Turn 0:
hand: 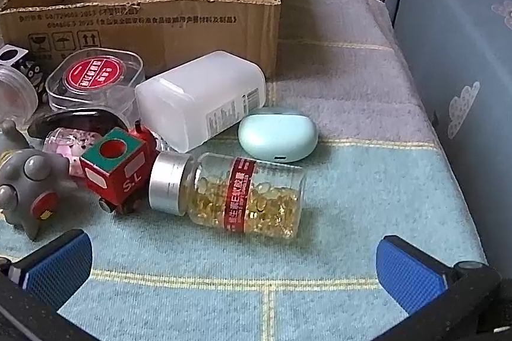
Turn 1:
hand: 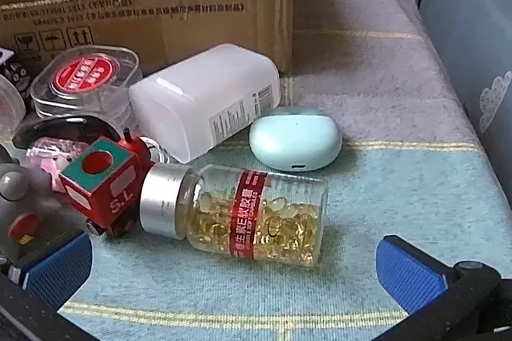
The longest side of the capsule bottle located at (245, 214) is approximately 9 cm.
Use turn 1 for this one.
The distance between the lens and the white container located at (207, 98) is 27 cm.
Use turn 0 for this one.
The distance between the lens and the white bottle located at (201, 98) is 31 cm.
